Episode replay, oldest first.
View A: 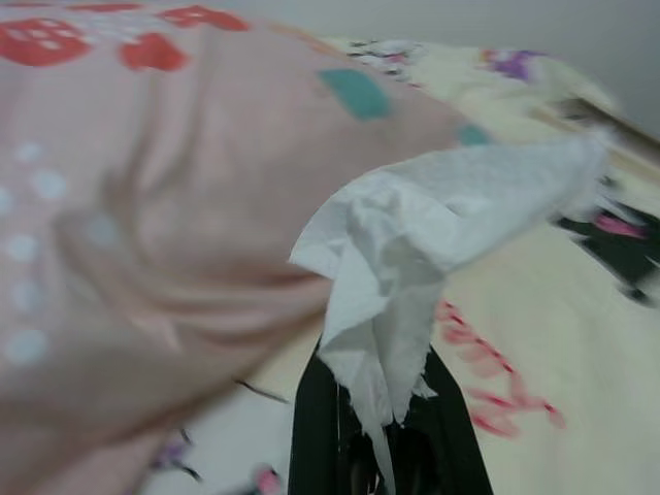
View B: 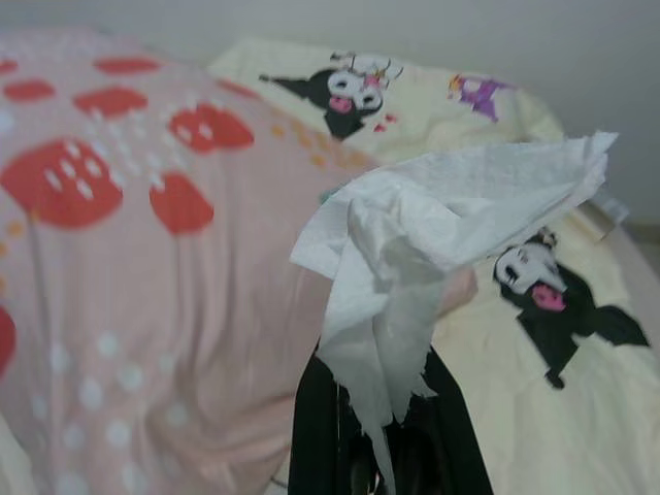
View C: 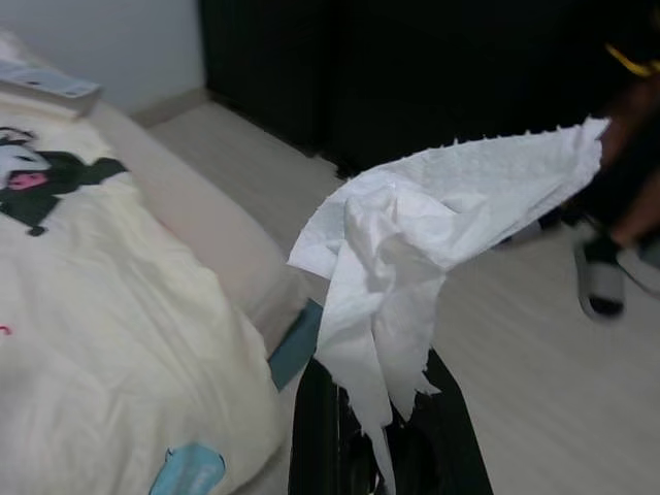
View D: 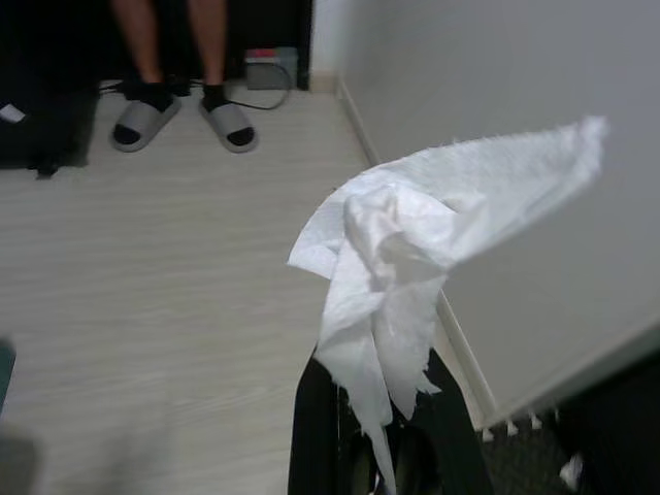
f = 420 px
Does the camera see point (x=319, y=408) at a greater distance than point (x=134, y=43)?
no
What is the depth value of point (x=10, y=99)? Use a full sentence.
Point (x=10, y=99) lies at roughly 0.943m from the camera.
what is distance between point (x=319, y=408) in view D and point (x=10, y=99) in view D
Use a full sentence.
Point (x=319, y=408) in view D and point (x=10, y=99) in view D are 1.198m apart.
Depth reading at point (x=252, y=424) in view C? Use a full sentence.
In camera coordinates, point (x=252, y=424) in view C has a depth of 0.474m.
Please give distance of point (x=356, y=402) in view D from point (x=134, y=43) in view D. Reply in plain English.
Straight-line distance, point (x=356, y=402) in view D to point (x=134, y=43) in view D: 1.320m.
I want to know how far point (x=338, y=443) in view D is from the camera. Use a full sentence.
Looking through the camera, point (x=338, y=443) in view D is about 0.064m away.
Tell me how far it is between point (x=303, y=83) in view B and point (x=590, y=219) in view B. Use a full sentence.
The estimated distance from point (x=590, y=219) in view B to point (x=303, y=83) in view B is 0.512m.
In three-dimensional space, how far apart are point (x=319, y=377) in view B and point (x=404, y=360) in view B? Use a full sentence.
Measured point to point, point (x=319, y=377) in view B and point (x=404, y=360) in view B are 0.016m apart.
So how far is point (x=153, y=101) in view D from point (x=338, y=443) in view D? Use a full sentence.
Measured in 3D, the distance from point (x=153, y=101) in view D to point (x=338, y=443) in view D is 1.382m.
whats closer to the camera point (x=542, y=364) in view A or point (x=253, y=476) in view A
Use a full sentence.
Between point (x=542, y=364) in view A and point (x=253, y=476) in view A, the one closer to the camera is point (x=253, y=476) in view A.
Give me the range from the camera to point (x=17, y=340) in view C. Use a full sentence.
The distance from the camera to point (x=17, y=340) in view C is 0.384m.
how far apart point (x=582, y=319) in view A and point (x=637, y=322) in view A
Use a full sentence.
The Euclidean distance from point (x=582, y=319) in view A to point (x=637, y=322) in view A measures 0.034m.
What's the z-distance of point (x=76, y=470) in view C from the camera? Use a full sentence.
Point (x=76, y=470) in view C has a depth from the camera of 0.354m.
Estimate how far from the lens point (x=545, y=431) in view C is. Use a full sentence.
The estimated depth of point (x=545, y=431) in view C from the camera is 0.883m.
